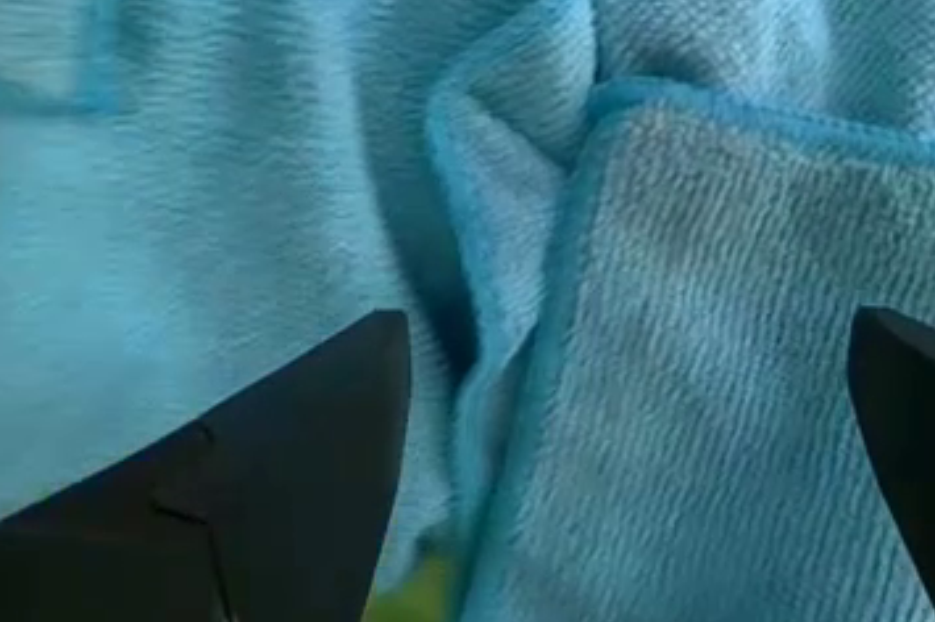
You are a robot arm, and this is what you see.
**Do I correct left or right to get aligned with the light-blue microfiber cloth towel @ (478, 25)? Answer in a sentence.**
With the gripper as reference, the light-blue microfiber cloth towel sits to the left.

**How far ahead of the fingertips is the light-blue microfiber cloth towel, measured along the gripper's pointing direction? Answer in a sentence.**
The fingertips would draw even with the light-blue microfiber cloth towel after a forward move of 3.6 cm.

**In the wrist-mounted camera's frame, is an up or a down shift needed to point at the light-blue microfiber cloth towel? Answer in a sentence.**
In this camera frame, the fingers aim at the light-blue microfiber cloth towel once they move up.

